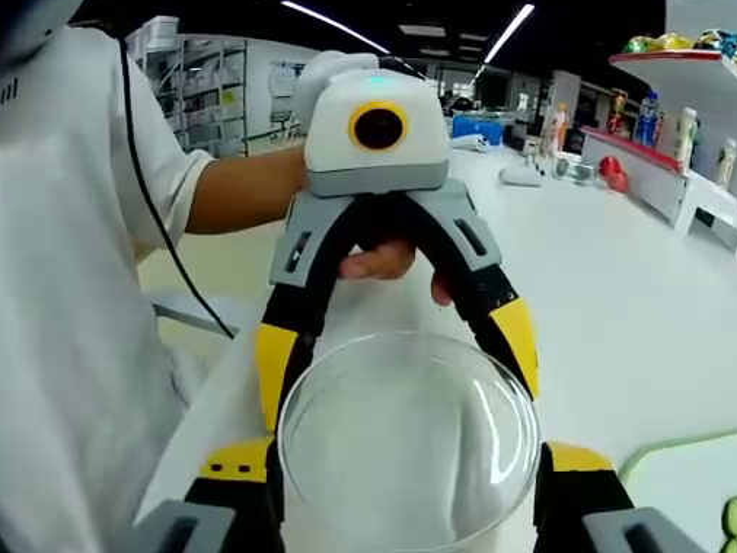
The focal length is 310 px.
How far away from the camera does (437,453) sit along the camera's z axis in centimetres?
11.7

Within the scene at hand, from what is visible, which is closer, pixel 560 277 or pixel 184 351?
pixel 560 277

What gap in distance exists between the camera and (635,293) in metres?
0.246

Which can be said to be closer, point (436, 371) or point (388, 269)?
point (436, 371)

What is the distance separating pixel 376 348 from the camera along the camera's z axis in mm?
146

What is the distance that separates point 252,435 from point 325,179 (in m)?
0.143

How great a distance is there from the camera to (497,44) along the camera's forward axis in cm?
429.6

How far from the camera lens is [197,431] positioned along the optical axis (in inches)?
5.60

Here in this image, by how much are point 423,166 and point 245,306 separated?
33.6cm

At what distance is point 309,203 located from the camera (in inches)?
6.73

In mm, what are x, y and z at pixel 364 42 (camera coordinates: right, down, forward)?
(-293, -4961, 5139)

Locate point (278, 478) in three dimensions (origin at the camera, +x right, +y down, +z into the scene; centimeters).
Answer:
(-3.3, 6.7, 8.6)

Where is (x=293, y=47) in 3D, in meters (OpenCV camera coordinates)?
(-1.766, -4.789, 4.983)

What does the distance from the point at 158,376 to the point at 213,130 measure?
16.079 feet

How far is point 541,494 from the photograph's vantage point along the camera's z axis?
0.067 meters

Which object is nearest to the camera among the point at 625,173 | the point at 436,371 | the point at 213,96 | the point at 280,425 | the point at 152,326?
the point at 280,425

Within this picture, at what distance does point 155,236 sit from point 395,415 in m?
0.309

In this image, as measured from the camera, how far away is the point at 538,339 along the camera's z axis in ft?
0.651

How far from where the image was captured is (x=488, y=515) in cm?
8.5

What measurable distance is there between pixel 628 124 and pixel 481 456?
4.344 ft

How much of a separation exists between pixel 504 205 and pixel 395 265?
32.8 cm

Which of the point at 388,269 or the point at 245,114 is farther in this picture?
the point at 245,114

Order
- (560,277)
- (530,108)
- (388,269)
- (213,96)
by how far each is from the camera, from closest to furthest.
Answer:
(388,269), (560,277), (213,96), (530,108)
